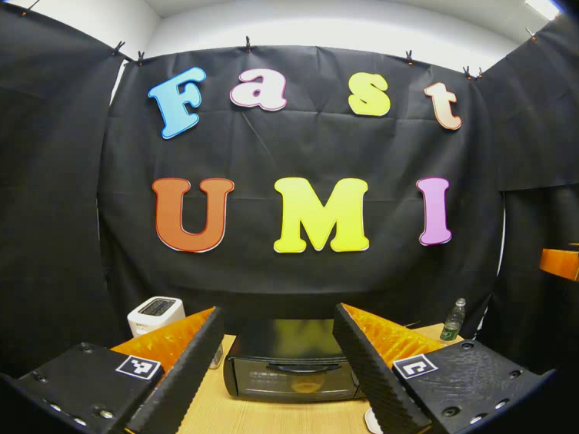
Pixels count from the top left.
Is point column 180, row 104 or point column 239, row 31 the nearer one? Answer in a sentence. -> In the depth comparison of point column 180, row 104 and point column 239, row 31, the closer one is point column 180, row 104.
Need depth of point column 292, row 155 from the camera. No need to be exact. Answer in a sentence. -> By my estimate, point column 292, row 155 is 824 millimetres from the camera.
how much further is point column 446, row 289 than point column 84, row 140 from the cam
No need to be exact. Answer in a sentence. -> Behind point column 84, row 140, at a greater camera distance, sits point column 446, row 289, by 198 millimetres.
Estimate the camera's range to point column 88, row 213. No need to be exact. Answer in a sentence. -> The camera is separated from point column 88, row 213 by 651 millimetres.
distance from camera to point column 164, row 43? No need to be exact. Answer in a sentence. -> The distance from the camera to point column 164, row 43 comes out to 969 millimetres.
